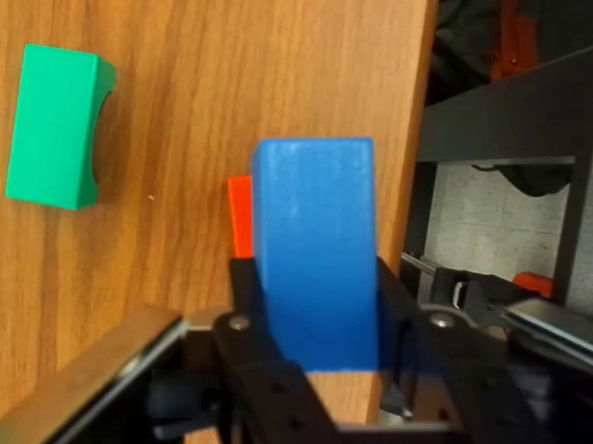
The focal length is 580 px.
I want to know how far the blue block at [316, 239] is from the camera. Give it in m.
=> 0.155 meters
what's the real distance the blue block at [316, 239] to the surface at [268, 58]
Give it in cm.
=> 11.7 centimeters
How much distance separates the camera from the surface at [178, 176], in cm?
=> 24.7 centimeters
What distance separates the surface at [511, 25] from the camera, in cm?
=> 88.8 centimeters
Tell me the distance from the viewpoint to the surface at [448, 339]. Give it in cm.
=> 12.0 centimeters
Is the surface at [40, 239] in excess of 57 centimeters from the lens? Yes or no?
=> no
